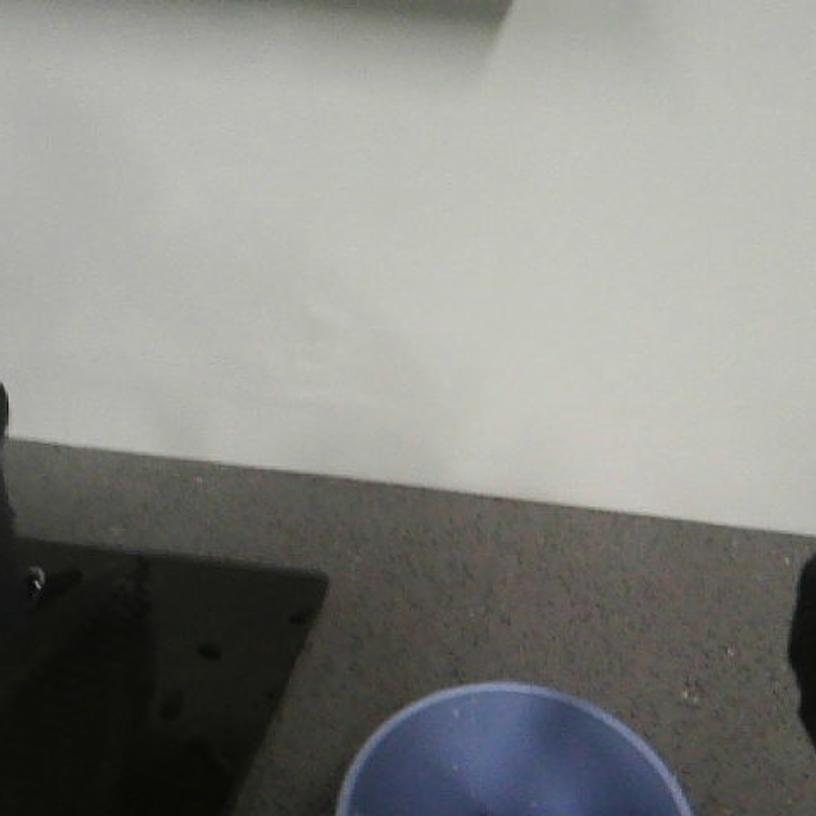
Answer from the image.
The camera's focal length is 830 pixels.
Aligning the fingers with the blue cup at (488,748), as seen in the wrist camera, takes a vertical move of 114 mm down.
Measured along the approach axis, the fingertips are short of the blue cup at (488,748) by 94 mm.
